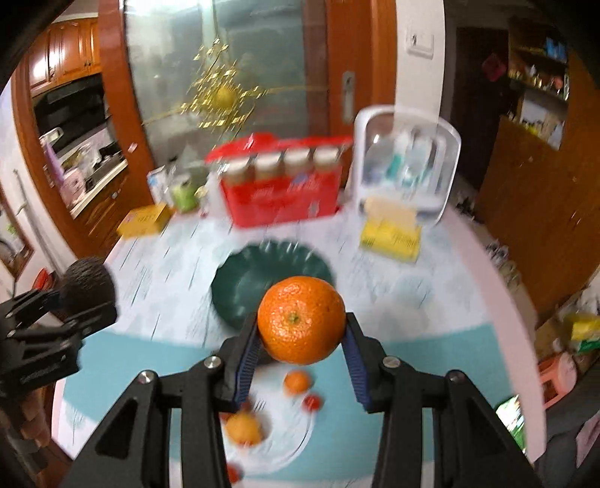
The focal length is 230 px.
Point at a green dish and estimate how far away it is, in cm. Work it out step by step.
Position in the image: (240, 283)
Edge pixels: (212, 302), (316, 253)
Size in the image = √((316 - 212)² + (302 - 253)²) = 115 px
Physical size ≈ 23.3 cm
Depth = focal length · physical size / size in the image = 230 · 23.3 / 115 = 46.6 cm
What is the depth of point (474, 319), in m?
0.362
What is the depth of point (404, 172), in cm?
48.5
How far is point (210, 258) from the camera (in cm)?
52.5
